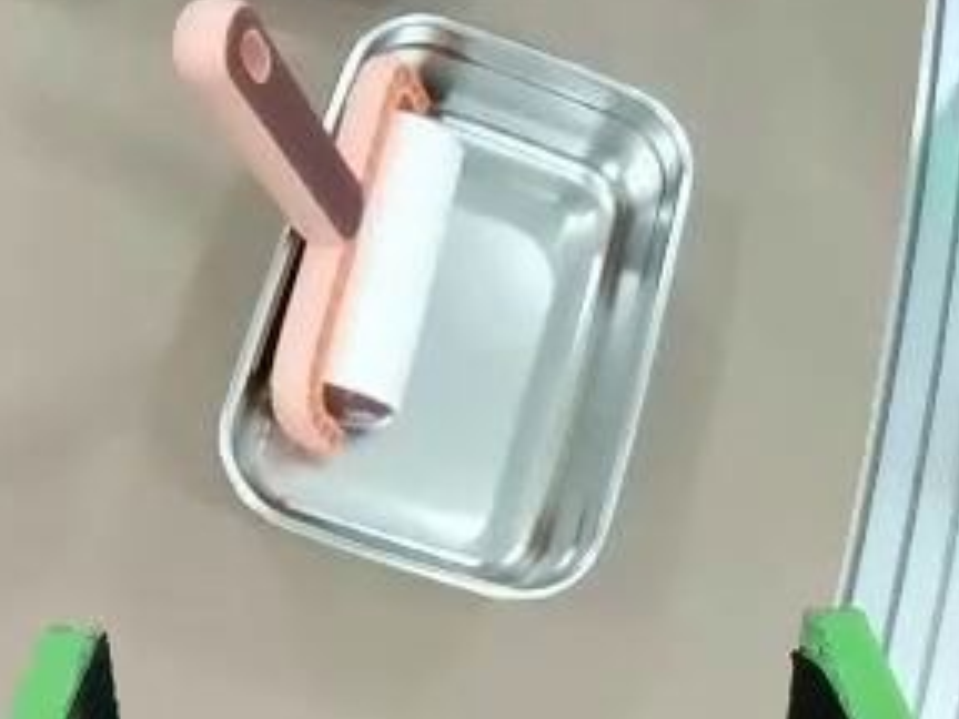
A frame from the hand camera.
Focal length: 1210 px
The arm nudges the white roll directly toward the handle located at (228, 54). In which image direction does the white roll move, left or right?
left

Would a robot be mistaken if it reported that the white roll appears left of the handle in the camera image?
yes

